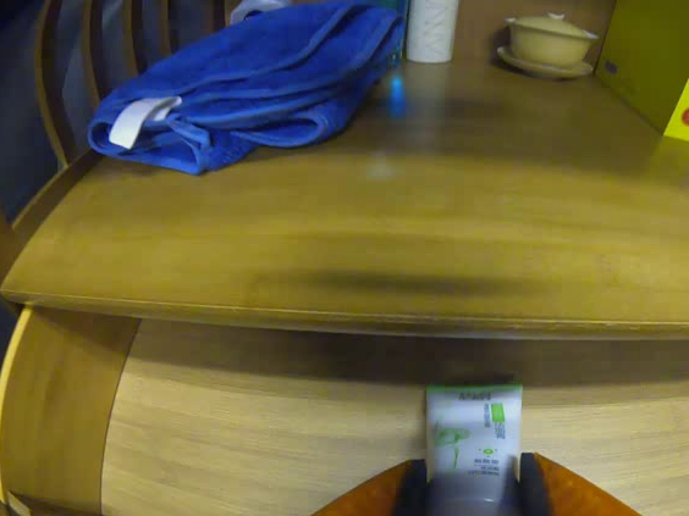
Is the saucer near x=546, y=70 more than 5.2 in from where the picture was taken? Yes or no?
Yes
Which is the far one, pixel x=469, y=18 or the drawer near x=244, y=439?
Pixel x=469, y=18.
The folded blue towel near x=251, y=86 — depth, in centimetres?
About 19.5 cm.
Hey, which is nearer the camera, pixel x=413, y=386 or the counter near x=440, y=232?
The counter near x=440, y=232, I think.
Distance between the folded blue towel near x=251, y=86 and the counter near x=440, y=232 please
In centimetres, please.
Estimated: 14.0 cm.
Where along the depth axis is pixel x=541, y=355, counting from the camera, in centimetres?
Maybe 22.7 cm.
